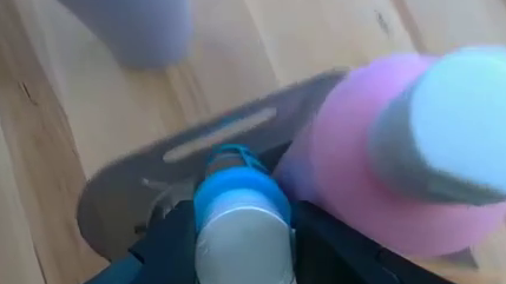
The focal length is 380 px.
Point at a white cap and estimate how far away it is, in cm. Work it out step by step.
Pixel: (471, 138)
Endpoints: (471, 48), (471, 204)
Apparent span = 204 − 48 = 156 px
Actual span ≈ 2.8 cm
Distance from the camera = focal length × actual span ÷ apparent span = 380 × 2.8 ÷ 156 = 6.8 cm
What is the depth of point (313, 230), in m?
0.083
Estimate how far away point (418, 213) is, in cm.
8.3
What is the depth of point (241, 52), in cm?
24.5
